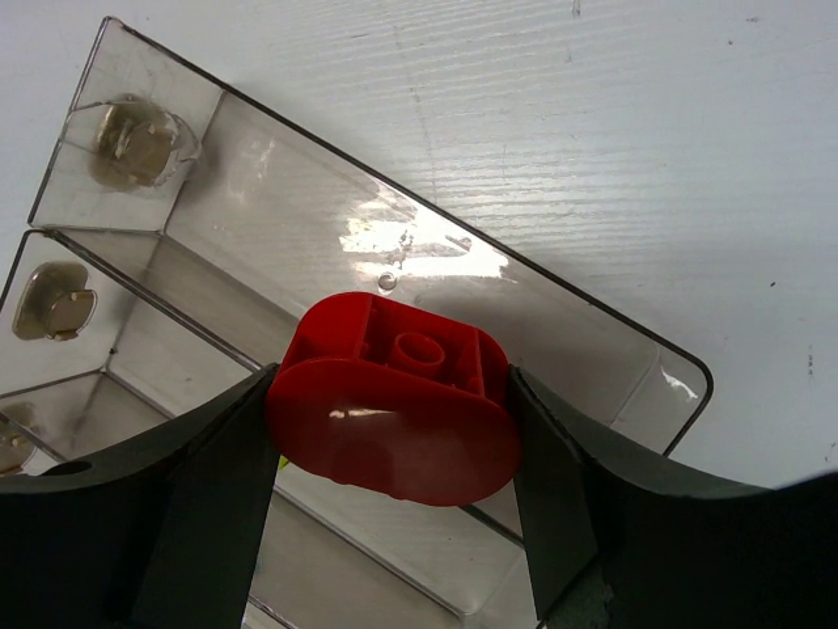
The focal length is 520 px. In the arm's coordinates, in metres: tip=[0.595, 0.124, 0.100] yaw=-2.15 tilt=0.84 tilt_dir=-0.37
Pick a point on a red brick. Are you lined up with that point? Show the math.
Red brick: pixel (409, 374)
Spot straight below the gripper: (397, 379)
Error right in the picture: about 0.011 m
Error up in the picture: about 0.006 m
Picture right, in the arm's axes = (cos(yaw), sin(yaw)) = (cos(-2.15), sin(-2.15)) = (-0.547, -0.837)
Picture up, in the arm's axes = (-sin(yaw), cos(yaw)) = (0.837, -0.547)
Move = error right * picture right + error up * picture up = 0.011 * (-0.547, -0.837) + 0.006 * (0.837, -0.547) = (-0.001, -0.012) m
Goal = tip + move = (0.595, 0.124) + (-0.001, -0.012) = (0.594, 0.112) m
Length of the move = sqrt((-0.001)^2 + (-0.012)^2) = 0.012 m
Lined up (within 0.02 m)? 0.012 < 0.02, so yes
